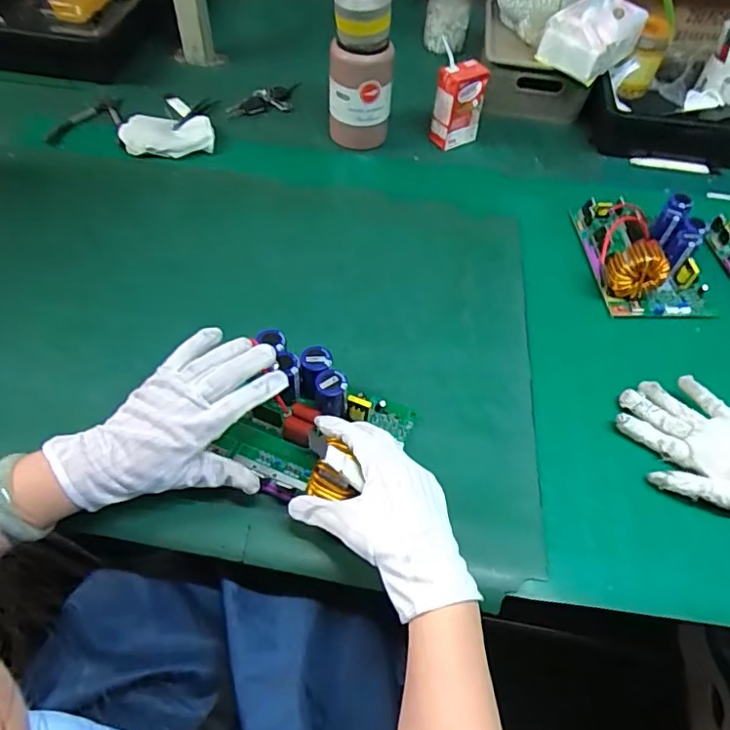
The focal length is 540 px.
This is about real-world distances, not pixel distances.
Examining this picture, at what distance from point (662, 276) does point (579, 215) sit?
0.159 meters

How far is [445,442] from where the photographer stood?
0.537 meters

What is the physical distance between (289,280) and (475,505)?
0.325m

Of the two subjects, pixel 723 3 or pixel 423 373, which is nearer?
pixel 423 373

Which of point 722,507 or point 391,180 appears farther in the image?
point 391,180

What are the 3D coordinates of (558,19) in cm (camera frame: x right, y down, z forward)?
(28.0, -50.0, 78.7)

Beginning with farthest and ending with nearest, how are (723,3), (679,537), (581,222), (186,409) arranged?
(723,3), (581,222), (679,537), (186,409)

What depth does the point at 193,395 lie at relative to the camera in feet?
1.448

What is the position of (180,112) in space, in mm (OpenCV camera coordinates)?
(-282, -385, 830)

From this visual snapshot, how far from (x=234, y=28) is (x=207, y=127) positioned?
40.1cm

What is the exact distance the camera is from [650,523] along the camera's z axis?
50.7 centimetres

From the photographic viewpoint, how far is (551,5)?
0.860 meters

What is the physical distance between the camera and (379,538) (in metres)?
0.395

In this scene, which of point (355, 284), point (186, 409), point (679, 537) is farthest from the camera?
point (355, 284)

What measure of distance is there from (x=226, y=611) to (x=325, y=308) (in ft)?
1.049

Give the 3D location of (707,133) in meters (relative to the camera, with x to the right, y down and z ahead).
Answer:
(0.522, -0.354, 0.831)

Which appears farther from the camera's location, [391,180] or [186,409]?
[391,180]

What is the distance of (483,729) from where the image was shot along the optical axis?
1.149 feet

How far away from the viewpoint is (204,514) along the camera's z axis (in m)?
0.477

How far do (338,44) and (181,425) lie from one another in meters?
0.545

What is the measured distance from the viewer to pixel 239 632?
1.525 feet

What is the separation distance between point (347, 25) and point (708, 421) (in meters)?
0.611

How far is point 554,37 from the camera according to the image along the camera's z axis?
2.583 feet
